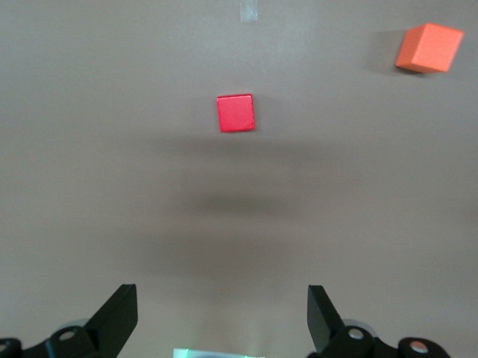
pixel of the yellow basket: Not visible
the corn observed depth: No corn visible
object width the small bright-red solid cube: 5.1 cm
